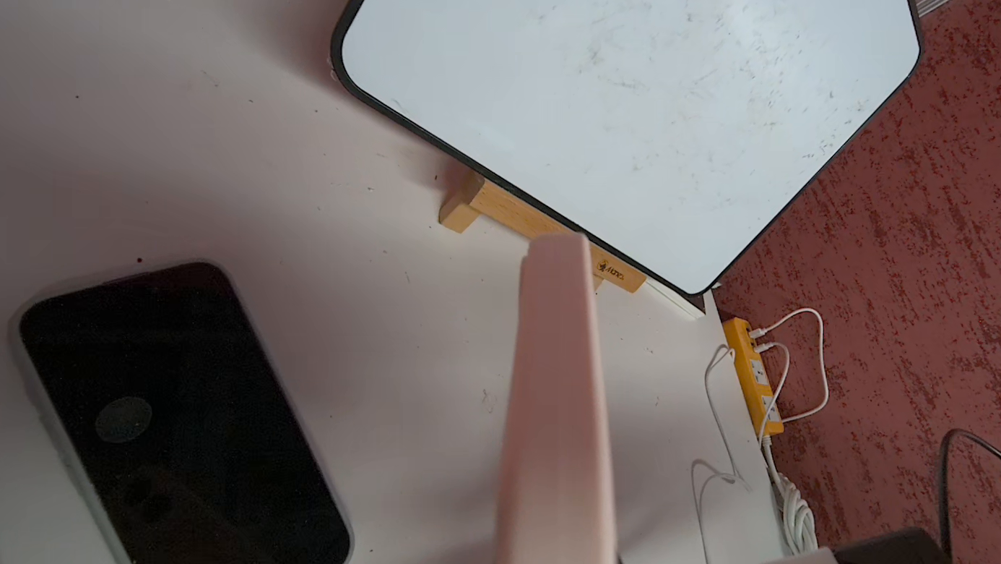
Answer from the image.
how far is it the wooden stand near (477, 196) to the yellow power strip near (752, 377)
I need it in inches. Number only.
20.6
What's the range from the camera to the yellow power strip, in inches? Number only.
27.0
